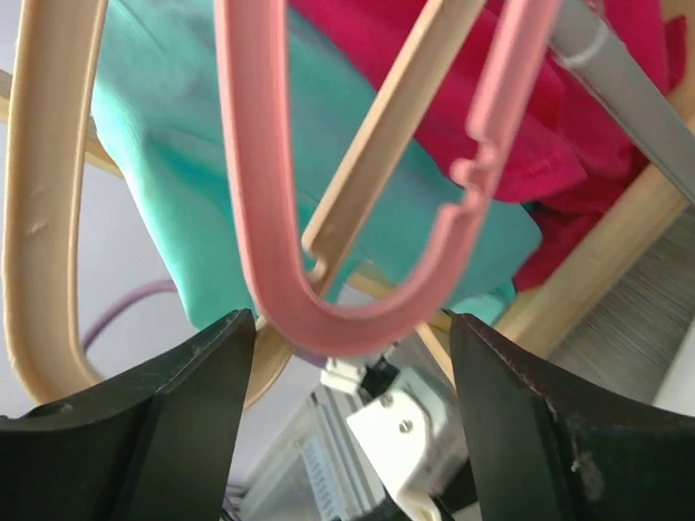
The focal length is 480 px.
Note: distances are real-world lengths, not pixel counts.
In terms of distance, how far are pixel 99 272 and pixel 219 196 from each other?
0.396m

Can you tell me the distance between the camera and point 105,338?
1.834ft

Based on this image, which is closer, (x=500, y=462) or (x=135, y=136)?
(x=500, y=462)

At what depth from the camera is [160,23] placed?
0.576 ft

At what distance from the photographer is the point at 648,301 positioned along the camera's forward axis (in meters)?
0.390

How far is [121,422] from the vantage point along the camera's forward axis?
0.068m

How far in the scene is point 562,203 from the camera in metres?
0.408

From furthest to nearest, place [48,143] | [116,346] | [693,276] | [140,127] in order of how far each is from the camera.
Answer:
[116,346] > [693,276] > [140,127] > [48,143]

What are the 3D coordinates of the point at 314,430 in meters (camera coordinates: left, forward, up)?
(0.047, 0.687, -0.242)

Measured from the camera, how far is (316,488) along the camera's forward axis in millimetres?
633

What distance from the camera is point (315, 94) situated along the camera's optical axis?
0.218 m

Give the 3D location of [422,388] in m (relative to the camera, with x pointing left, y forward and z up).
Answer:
(-0.033, 0.211, -0.057)

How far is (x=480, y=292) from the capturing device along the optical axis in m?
0.386

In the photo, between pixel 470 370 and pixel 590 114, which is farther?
pixel 590 114

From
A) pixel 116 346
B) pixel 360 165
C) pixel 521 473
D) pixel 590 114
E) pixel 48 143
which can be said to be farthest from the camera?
pixel 116 346

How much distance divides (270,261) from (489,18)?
195 millimetres

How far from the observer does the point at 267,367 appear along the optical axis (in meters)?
0.150

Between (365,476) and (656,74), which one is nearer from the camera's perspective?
(656,74)

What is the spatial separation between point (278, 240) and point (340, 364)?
0.124 metres

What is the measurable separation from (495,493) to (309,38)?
19.6 cm

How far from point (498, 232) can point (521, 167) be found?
105 mm

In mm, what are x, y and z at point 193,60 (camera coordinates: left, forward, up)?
(56, 177, 73)

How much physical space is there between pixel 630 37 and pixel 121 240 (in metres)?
0.504
